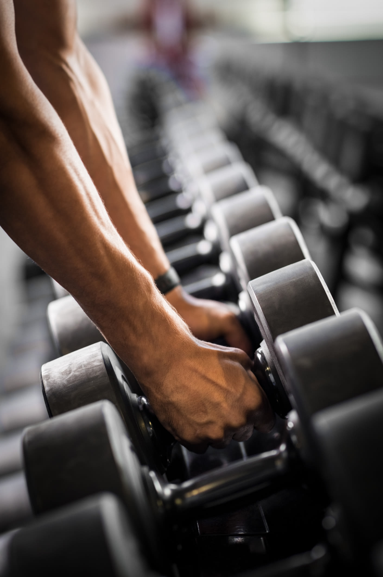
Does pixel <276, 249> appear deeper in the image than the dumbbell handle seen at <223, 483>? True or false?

True

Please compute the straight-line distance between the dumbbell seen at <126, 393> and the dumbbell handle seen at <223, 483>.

5.5 inches

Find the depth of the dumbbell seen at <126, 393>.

26.4 inches

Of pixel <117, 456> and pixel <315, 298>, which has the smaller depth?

Pixel <117, 456>

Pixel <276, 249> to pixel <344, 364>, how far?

9.4 inches

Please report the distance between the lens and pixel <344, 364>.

21.9 inches

